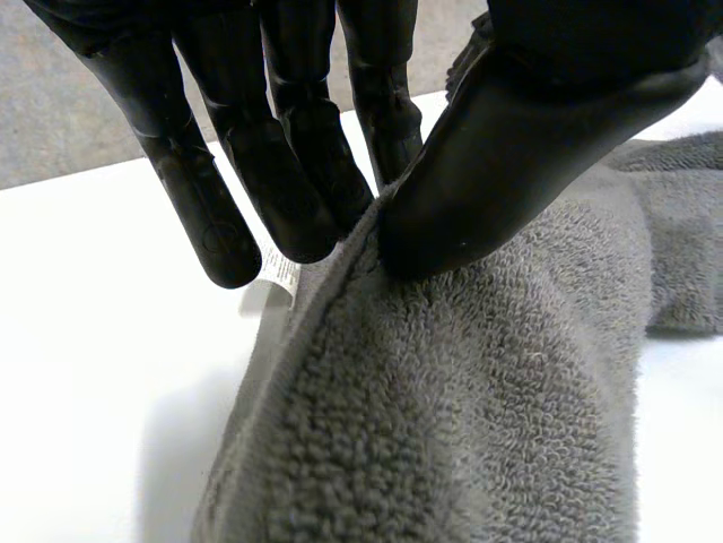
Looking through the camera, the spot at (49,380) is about 27 centimetres away.
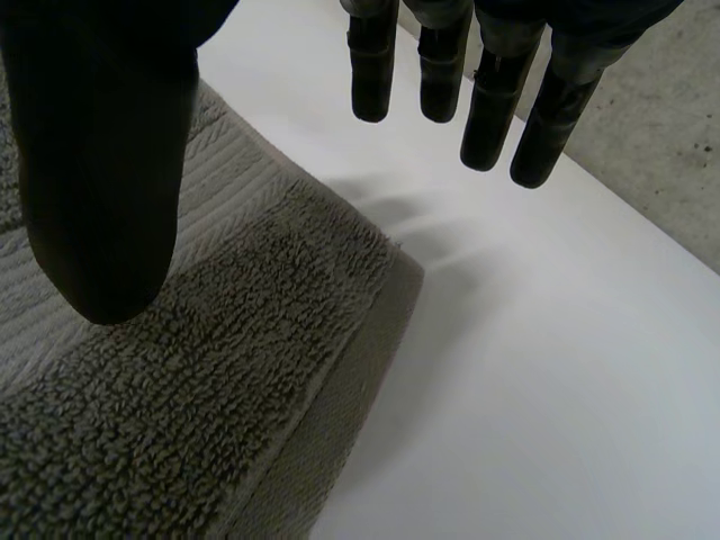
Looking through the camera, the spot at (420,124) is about 34 centimetres away.
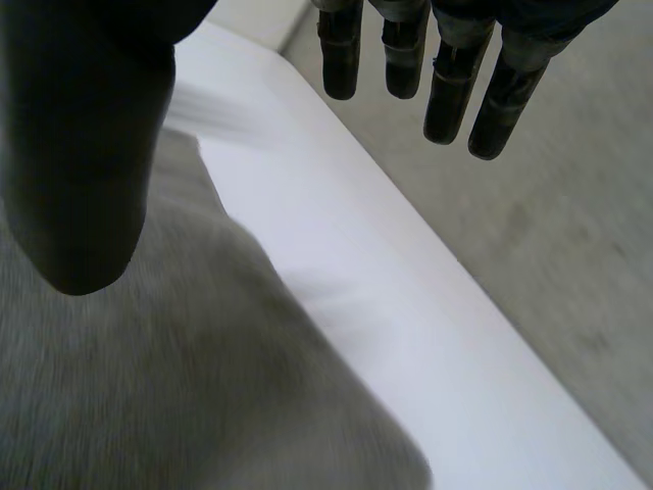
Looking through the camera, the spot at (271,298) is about 32 centimetres away.
